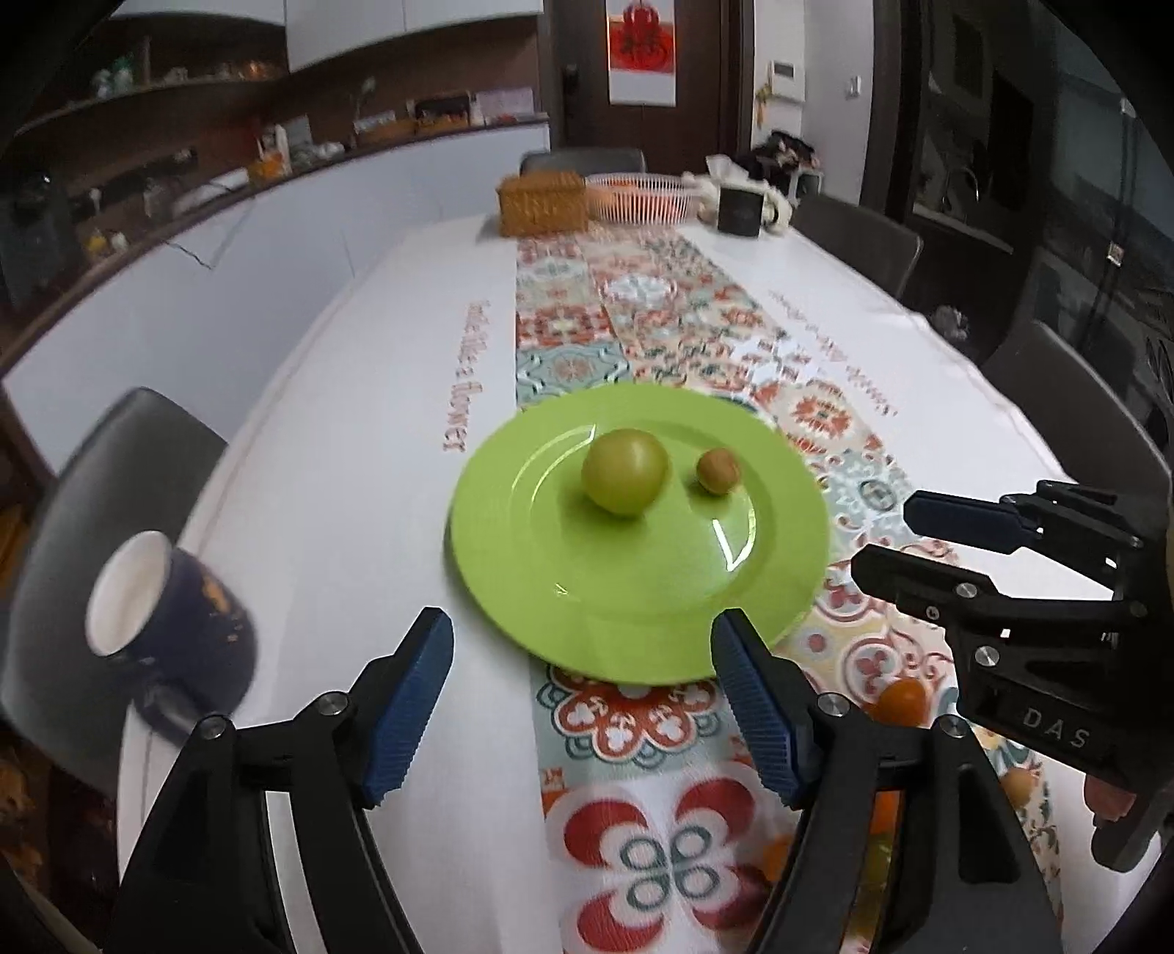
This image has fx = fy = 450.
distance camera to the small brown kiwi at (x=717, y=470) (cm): 26
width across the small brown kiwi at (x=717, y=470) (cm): 3
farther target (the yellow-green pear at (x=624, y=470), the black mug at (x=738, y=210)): black mug
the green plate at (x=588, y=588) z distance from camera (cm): 23
